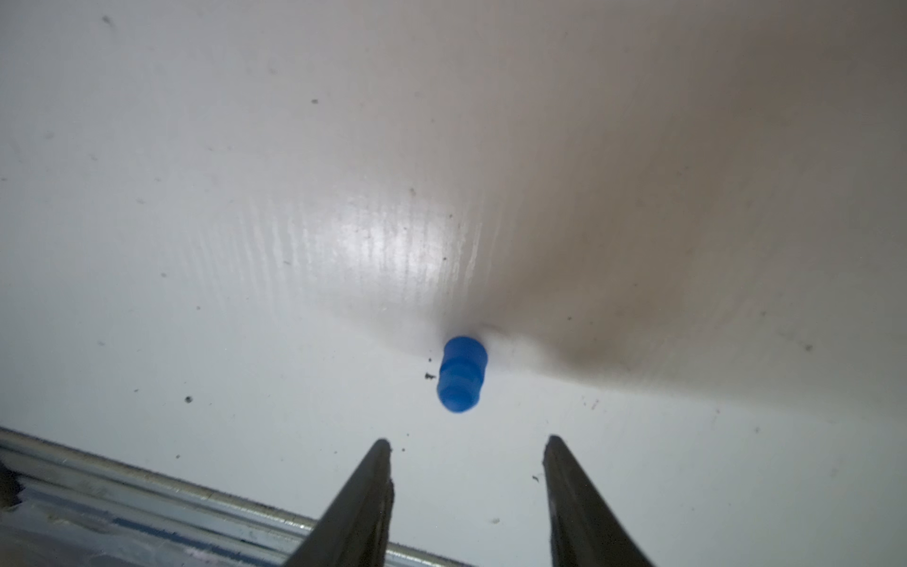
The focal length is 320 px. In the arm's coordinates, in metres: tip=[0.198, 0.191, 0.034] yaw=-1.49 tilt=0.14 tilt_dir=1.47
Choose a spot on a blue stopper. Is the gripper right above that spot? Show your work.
Blue stopper: at (464, 363)
Where the gripper would land: (473, 382)
Gap right in the picture ≈ -0.003 m
Gap up in the picture ≈ 0.017 m
Picture right, in the arm's axes = (cos(yaw), sin(yaw)) = (cos(-1.49), sin(-1.49)) = (0.081, -0.997)
Picture up, in the arm's axes = (-sin(yaw), cos(yaw)) = (0.997, 0.081)
Move = gap right * picture right + gap up * picture up = -0.003 * (0.081, -0.997) + 0.017 * (0.997, 0.081) = (0.017, 0.004) m
Goal = tip + move = (0.198, 0.191) + (0.017, 0.004) = (0.215, 0.195) m
Distance to move = sqrt(0.017^2 + 0.004^2) = 0.017 m
Lined up (within 0.02 m)? 0.017 < 0.02, so yes
